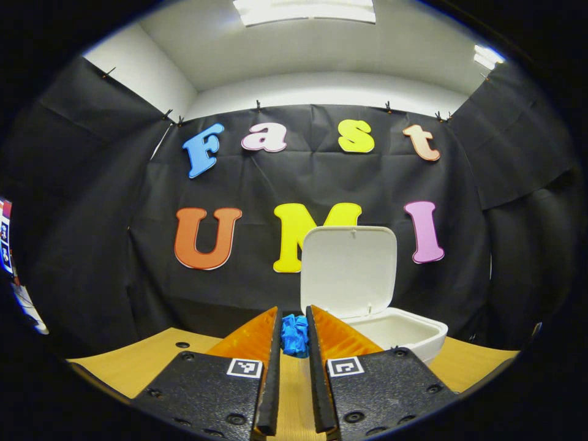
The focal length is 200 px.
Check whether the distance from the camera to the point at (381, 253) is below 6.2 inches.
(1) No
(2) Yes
1
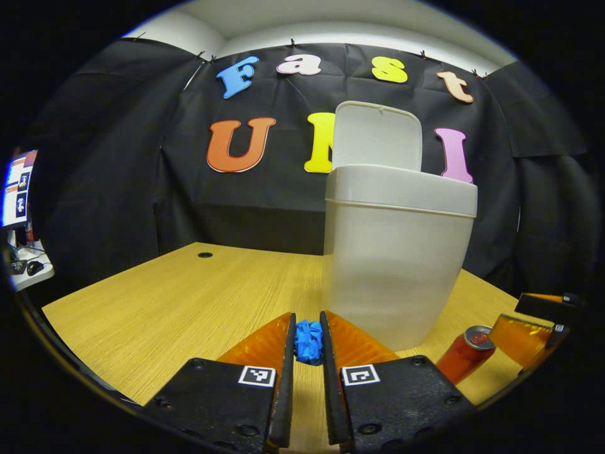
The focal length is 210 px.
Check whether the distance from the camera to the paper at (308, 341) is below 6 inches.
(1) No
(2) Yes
2
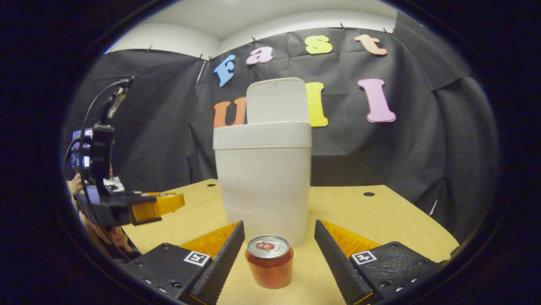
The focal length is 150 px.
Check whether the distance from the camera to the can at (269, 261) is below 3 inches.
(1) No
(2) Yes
1
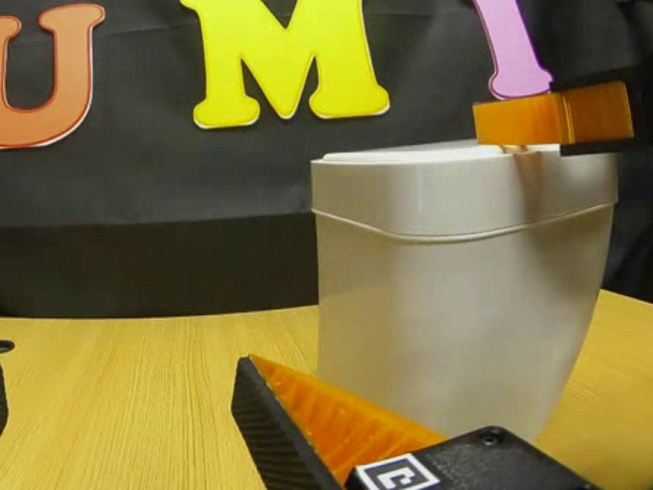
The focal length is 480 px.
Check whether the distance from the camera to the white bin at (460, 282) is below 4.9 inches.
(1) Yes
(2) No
2
